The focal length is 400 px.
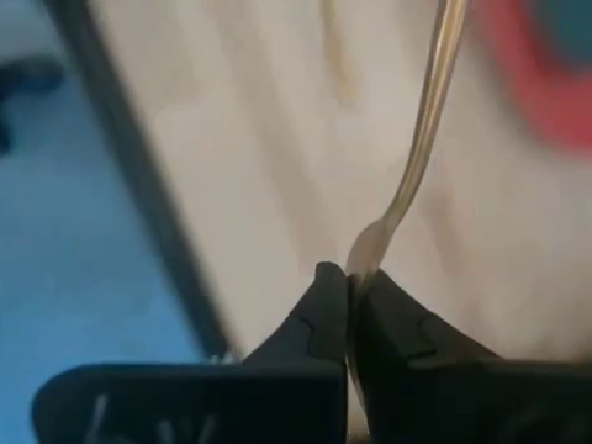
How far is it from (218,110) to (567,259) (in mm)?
294

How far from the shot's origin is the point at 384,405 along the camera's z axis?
2.54 inches

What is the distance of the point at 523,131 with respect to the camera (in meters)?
0.293

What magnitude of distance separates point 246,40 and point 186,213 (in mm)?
128

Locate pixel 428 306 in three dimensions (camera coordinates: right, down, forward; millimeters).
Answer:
(106, 67, 318)

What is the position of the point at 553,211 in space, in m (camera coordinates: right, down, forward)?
(0.199, -0.008, 0.307)

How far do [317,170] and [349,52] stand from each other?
84 mm

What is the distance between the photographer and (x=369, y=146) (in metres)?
0.289

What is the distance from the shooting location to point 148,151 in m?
0.281

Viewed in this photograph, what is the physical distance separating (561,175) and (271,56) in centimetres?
23.4

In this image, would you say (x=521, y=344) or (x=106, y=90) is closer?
(x=106, y=90)

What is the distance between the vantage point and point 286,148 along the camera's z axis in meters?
0.286

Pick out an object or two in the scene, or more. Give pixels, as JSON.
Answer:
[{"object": "thin gold utensil", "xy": [416, 147]}]

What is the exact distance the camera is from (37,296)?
90.3cm

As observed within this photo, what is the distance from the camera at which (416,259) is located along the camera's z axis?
309mm

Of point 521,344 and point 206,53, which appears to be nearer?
point 206,53

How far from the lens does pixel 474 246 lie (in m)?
0.309
